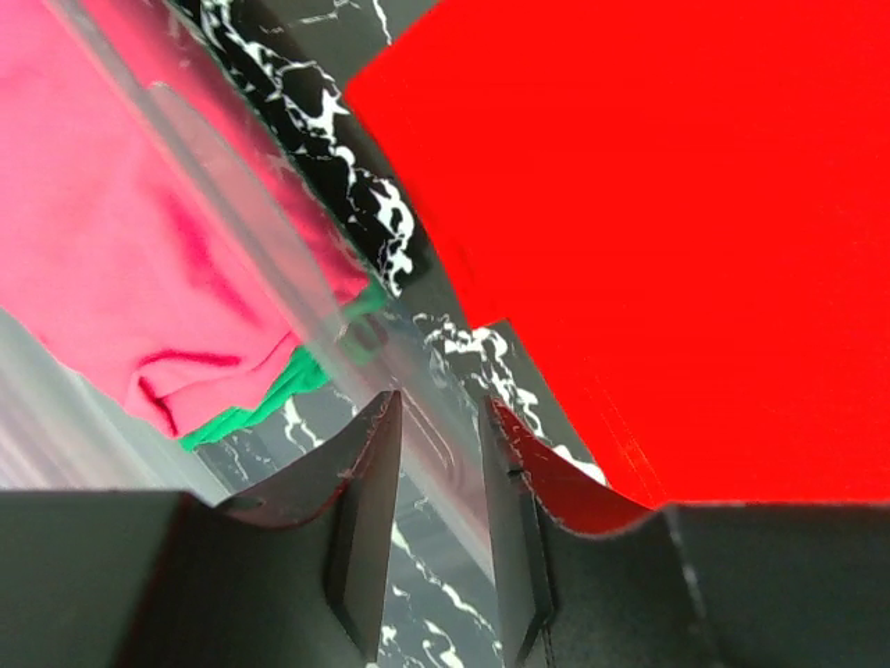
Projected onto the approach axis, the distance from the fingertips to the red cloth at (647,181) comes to 0.088 metres.
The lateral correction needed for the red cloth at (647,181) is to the right.
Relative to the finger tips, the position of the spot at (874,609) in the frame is lower.
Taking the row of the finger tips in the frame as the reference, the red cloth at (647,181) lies above it.
